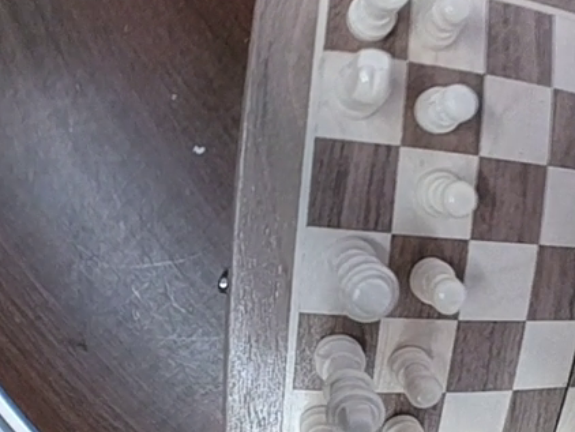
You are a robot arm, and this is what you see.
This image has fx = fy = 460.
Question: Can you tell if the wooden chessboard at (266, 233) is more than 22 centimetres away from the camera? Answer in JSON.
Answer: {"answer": false}

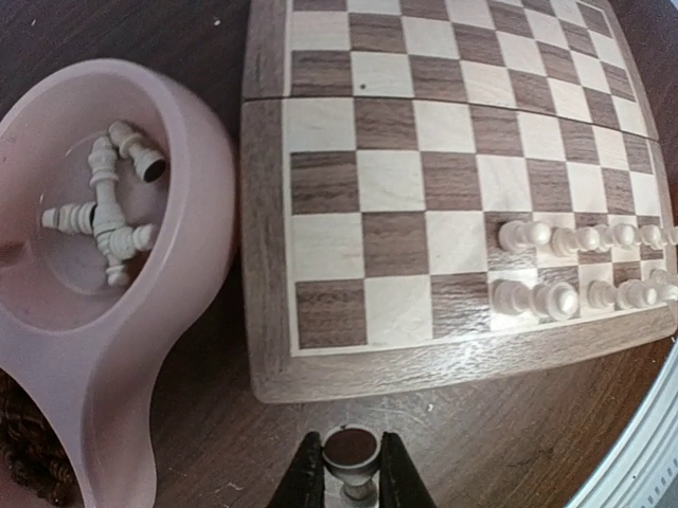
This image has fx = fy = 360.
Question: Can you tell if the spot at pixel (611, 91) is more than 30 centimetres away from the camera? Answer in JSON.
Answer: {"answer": false}

